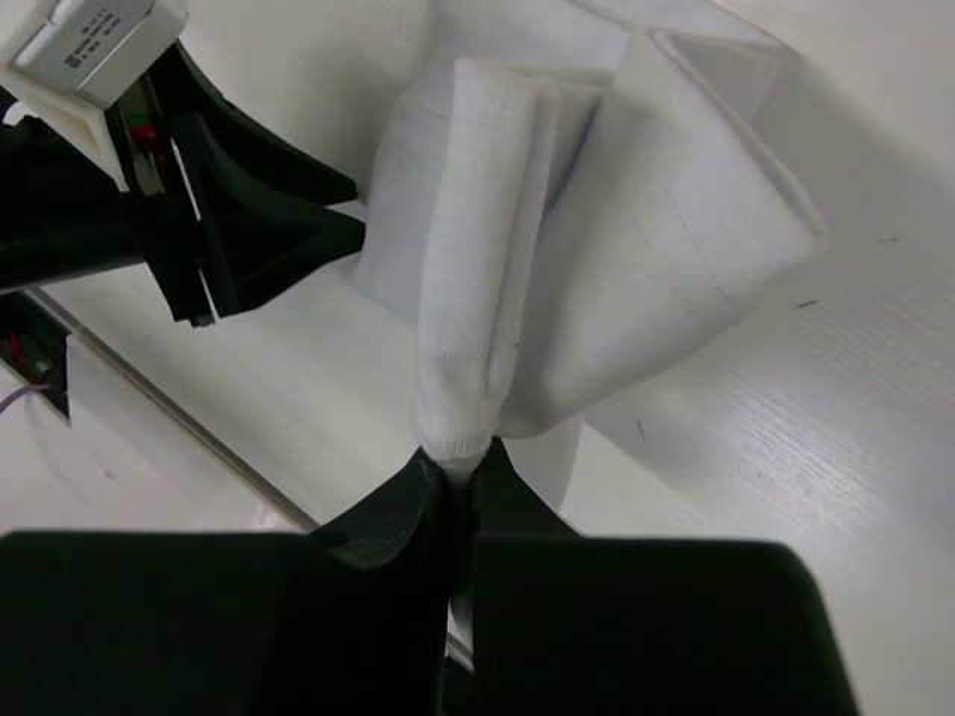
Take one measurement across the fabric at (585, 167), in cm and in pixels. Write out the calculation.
Actual size ≈ 21.8 cm
Edges: (362, 289), (784, 60)
Size in pixels = sqrt((784 - 362)^2 + (289 - 60)^2) = 480 px
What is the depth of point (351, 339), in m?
0.358
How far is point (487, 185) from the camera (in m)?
0.105
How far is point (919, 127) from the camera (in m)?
0.200
